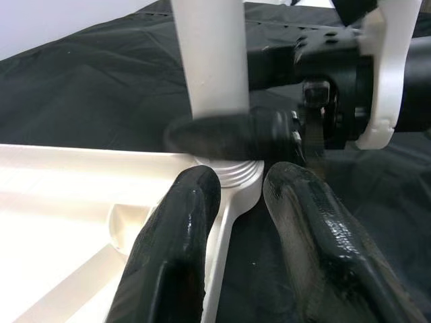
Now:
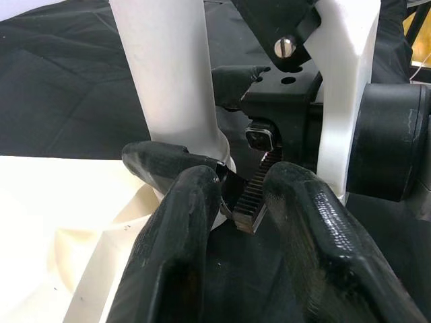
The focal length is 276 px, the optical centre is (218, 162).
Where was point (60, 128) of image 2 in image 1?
[116, 134]
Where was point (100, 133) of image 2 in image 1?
[150, 140]
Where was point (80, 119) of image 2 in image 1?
[133, 127]
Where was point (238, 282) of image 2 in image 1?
[271, 280]
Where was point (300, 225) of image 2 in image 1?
on the gripper
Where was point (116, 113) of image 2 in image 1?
[165, 123]
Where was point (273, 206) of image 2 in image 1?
on the gripper
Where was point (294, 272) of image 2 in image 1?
on the gripper
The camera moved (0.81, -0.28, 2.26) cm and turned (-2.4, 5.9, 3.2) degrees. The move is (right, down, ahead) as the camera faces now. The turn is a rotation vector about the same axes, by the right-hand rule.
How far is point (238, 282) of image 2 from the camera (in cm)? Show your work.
In image 1: (271, 280)
Lens distortion: small
With the camera's turn undone = (271, 280) rotated by (2.4, -5.9, -3.2) degrees = (247, 263)
Parallax in y = 263 - 282 = -19 px
Pixels from centre = 263 - 162 = 101 px
Depth = (focal length * move down - pixels from centre * move ahead) / parallax = (276 * (-0.28) - 101 * 2.26) / (-19) = (-77.28 - 228.26) / (-19) = -305.54 / (-19) = 16.1 cm
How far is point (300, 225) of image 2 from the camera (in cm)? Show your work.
In image 1: it moves with the camera, so can't triangulate
Depth ≈ 6.7 cm
